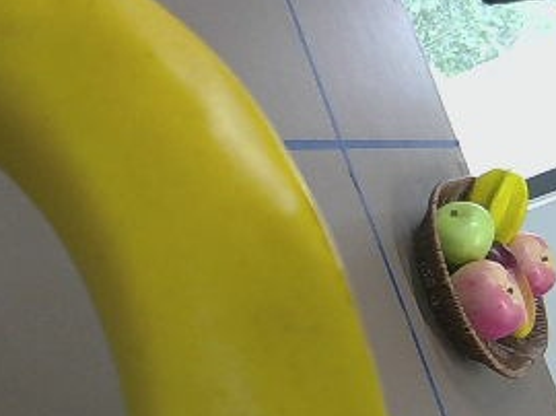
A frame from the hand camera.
1. Turned upside down by a half turn, would the image show the basket located at (509, 357) in its right half?
no
2. If the image were flipped top to bottom before planning, on which side, left or right, would the apple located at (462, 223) appear?
right
